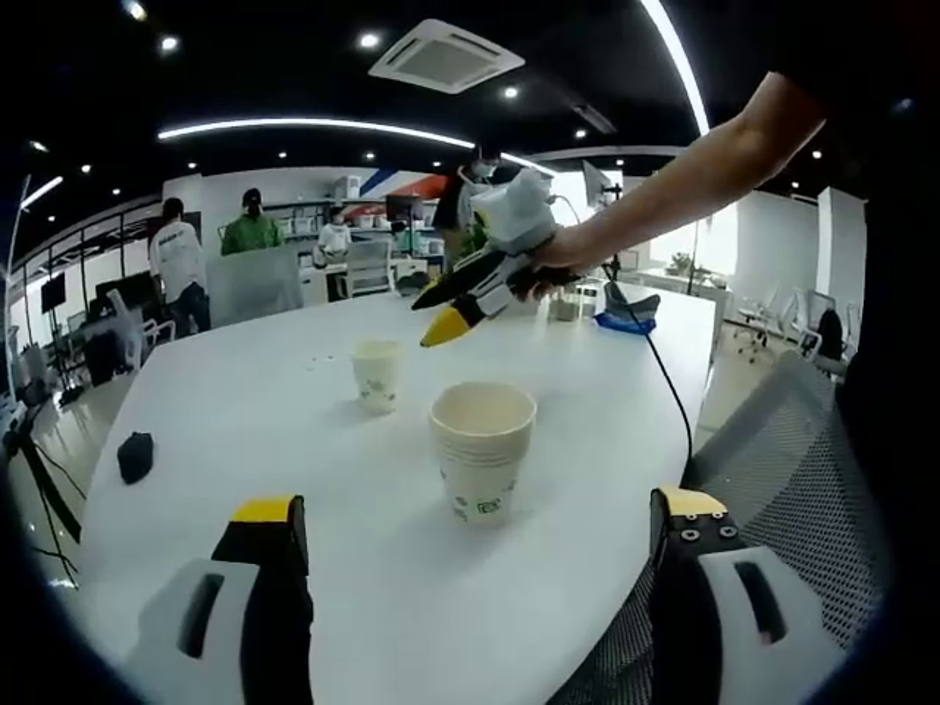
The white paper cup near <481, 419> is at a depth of 240 millimetres.
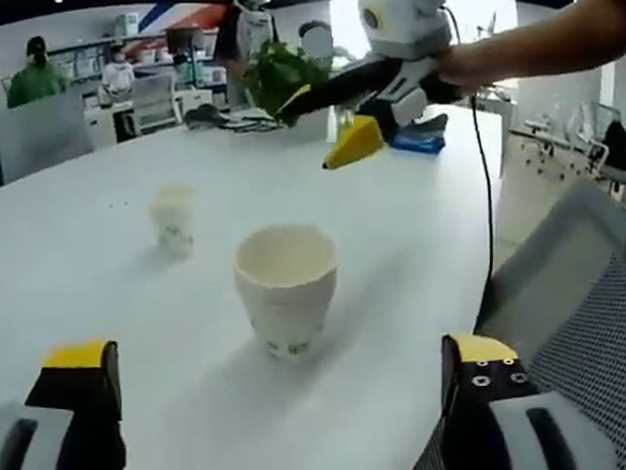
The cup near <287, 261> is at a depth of 238 millimetres.
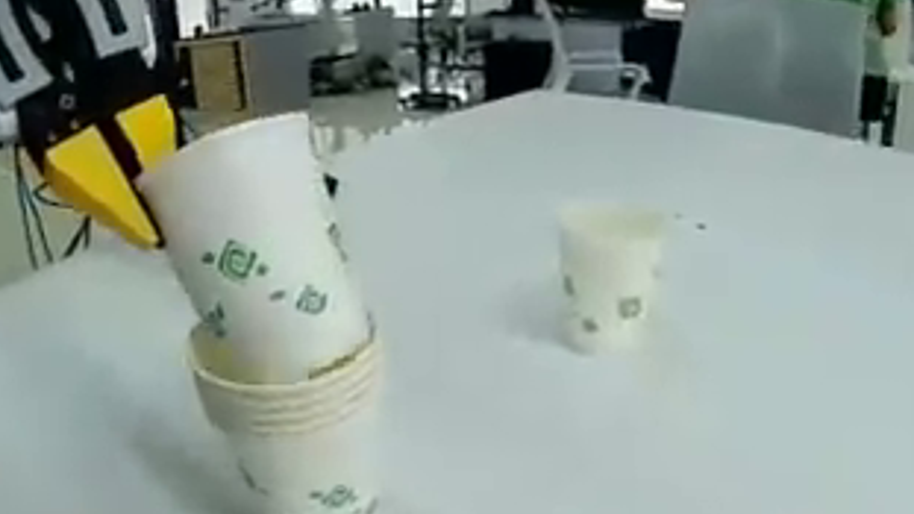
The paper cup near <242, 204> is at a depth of 189 millimetres.
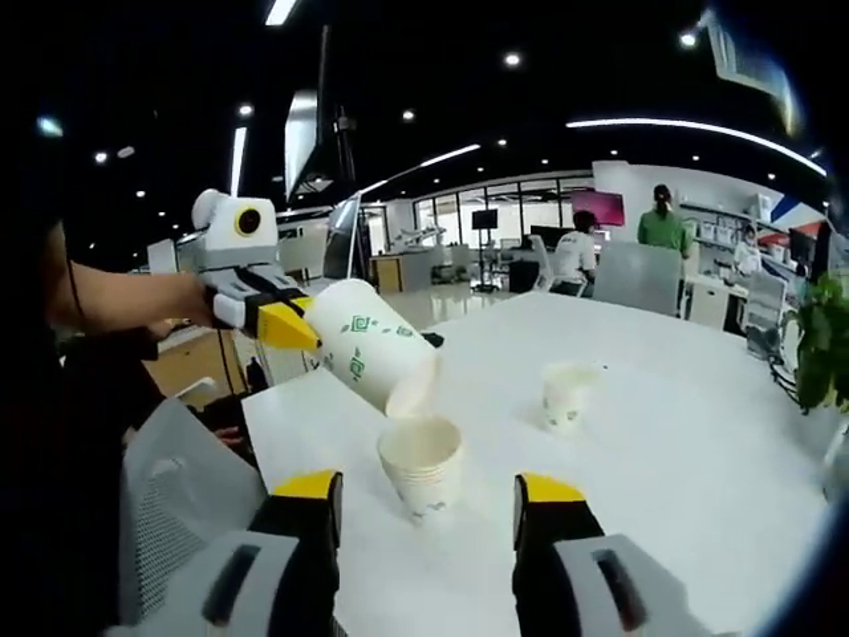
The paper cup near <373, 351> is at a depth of 162 millimetres.
